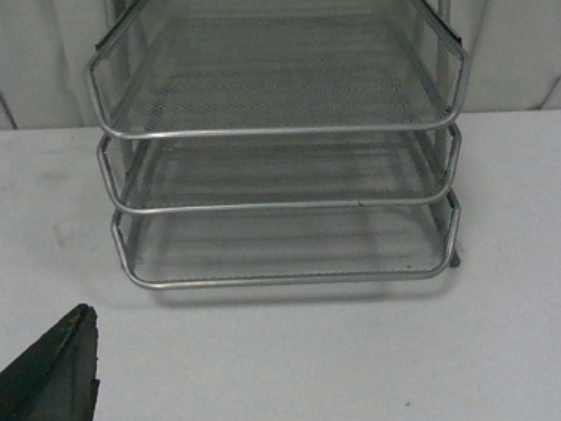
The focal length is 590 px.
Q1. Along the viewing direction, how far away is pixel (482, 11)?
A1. 666 millimetres

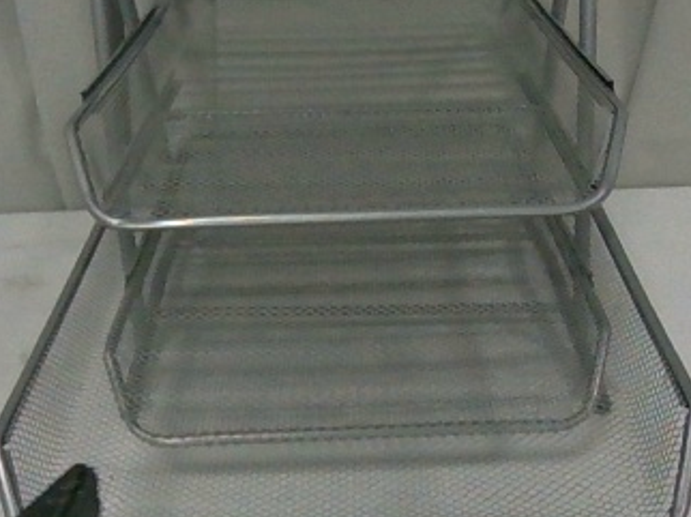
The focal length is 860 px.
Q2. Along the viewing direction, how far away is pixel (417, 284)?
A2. 634 millimetres

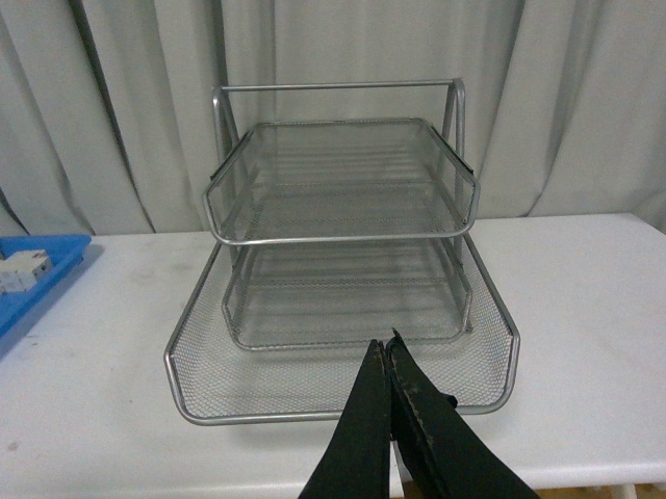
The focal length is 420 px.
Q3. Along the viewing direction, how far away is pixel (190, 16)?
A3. 531 millimetres

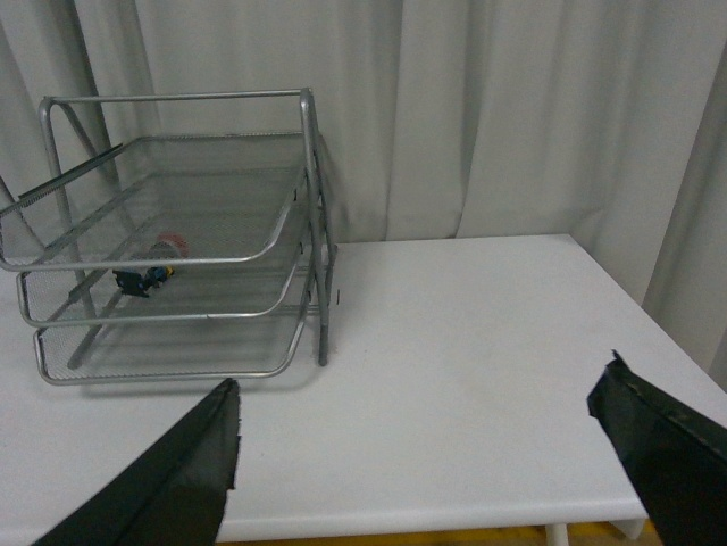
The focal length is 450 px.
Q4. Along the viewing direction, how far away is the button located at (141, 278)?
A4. 447 millimetres

